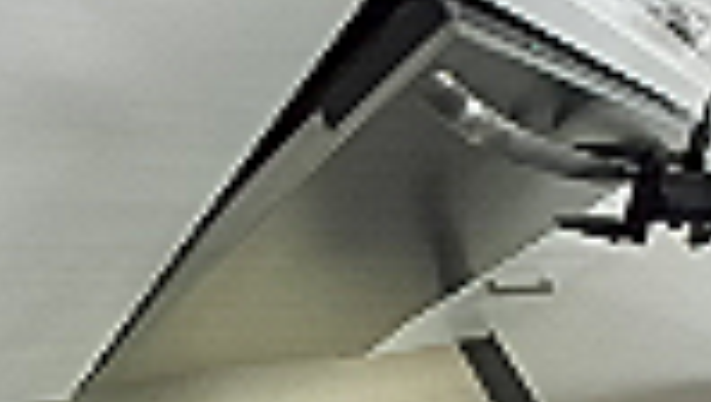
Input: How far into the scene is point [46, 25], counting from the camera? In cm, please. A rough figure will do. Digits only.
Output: 43
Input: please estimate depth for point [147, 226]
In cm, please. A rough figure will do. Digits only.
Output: 65
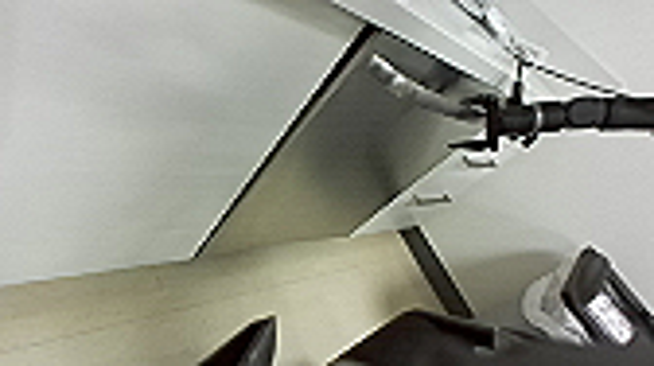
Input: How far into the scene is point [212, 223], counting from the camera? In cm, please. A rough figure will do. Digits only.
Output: 83
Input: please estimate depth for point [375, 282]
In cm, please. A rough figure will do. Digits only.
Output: 145
